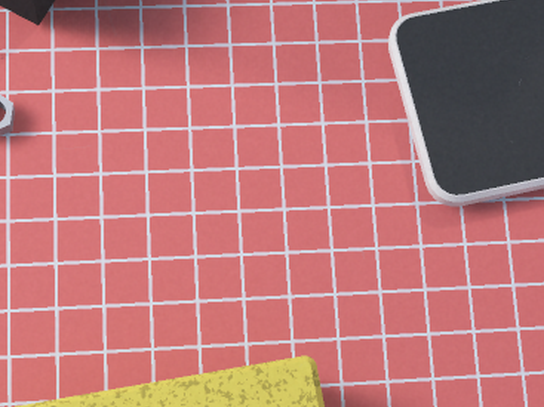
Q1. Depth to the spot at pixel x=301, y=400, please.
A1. about 47.7 centimeters

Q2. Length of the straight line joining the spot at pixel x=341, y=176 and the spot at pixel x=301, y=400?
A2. about 8.9 centimeters

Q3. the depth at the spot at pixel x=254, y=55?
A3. about 54.4 centimeters

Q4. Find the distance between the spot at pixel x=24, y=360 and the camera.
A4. about 50.9 centimeters

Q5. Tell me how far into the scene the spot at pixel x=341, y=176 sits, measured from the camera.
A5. about 53.3 centimeters

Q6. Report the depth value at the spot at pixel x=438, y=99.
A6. about 53.4 centimeters

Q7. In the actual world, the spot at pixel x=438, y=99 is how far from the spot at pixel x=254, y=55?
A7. about 6.4 centimeters

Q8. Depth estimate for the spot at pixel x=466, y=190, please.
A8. about 52.5 centimeters

